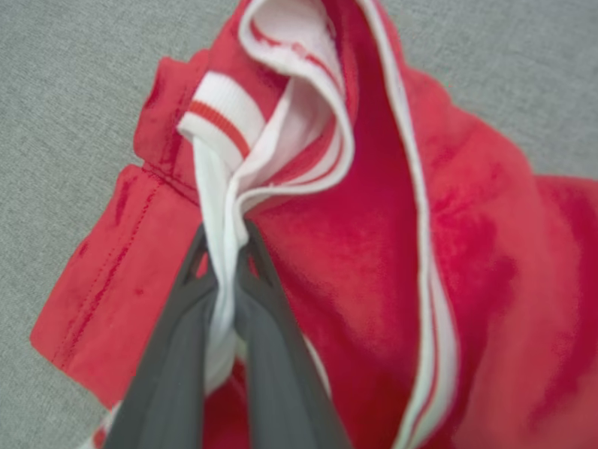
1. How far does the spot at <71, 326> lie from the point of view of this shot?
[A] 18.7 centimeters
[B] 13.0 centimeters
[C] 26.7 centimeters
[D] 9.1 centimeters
B
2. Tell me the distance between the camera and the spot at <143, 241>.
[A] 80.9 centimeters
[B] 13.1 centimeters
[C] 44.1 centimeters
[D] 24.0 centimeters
B
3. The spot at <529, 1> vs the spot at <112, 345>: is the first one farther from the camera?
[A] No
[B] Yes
B
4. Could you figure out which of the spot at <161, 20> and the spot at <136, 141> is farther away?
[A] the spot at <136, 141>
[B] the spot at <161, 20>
B
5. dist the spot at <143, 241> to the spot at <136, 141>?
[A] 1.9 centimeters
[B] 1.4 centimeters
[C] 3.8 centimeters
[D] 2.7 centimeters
C
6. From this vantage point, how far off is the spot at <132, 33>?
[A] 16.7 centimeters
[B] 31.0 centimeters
A
